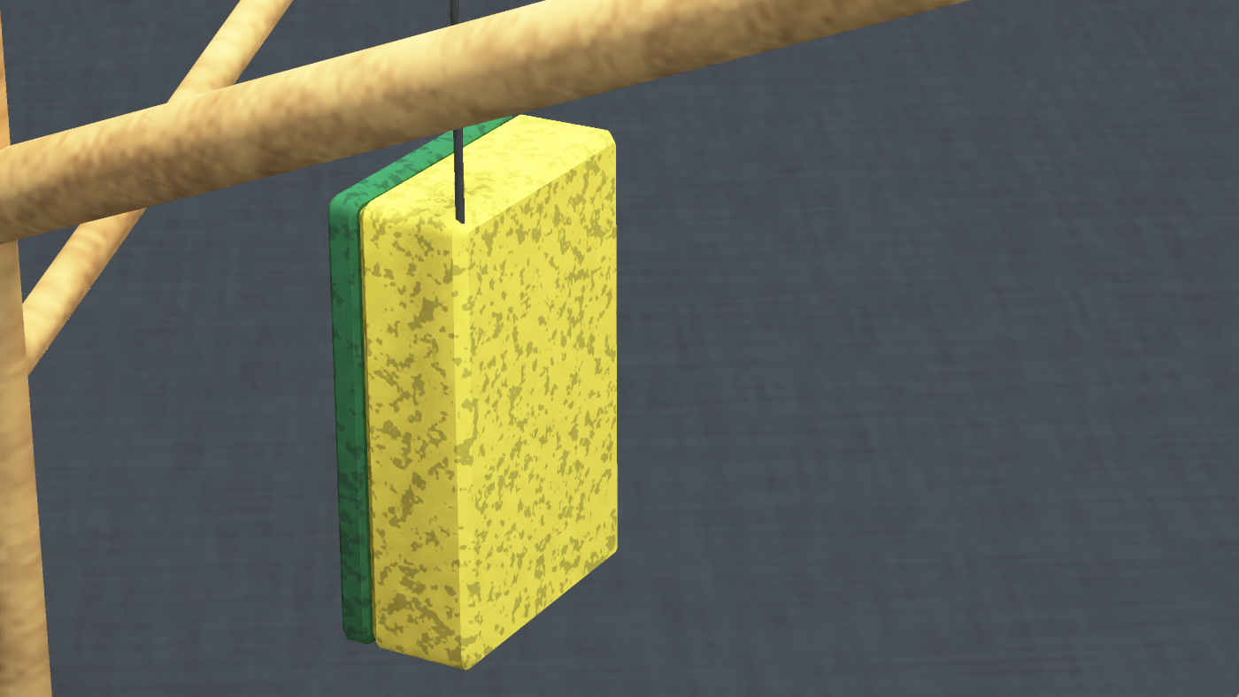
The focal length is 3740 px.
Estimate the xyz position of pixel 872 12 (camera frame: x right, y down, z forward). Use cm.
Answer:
(3.0, -3.9, 43.8)

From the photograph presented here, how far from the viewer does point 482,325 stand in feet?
2.155

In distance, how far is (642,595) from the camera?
860mm

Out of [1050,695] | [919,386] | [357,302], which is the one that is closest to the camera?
[357,302]

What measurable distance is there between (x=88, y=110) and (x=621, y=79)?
0.730m

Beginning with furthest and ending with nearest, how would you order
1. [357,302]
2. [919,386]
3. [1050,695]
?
[919,386] → [1050,695] → [357,302]

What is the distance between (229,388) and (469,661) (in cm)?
30.4

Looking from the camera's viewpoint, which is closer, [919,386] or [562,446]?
[562,446]

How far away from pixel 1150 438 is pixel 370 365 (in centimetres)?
32.7

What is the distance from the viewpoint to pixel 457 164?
25.27 inches

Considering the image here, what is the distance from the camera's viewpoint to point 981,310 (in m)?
1.015

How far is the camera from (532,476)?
0.684 meters

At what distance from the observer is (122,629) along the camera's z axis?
0.846m

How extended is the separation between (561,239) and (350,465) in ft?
0.184

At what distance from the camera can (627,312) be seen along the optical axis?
3.329ft

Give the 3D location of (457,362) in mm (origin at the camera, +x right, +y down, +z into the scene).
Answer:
(-28, 2, 655)

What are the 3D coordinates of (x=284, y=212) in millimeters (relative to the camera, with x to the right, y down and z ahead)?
(-97, -39, 1085)

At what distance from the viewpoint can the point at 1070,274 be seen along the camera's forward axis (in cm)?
103.8

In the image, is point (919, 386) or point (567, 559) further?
point (919, 386)

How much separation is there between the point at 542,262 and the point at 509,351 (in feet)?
0.058

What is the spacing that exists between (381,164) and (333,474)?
21.9 cm

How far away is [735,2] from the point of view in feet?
1.459

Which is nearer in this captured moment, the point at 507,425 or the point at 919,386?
the point at 507,425
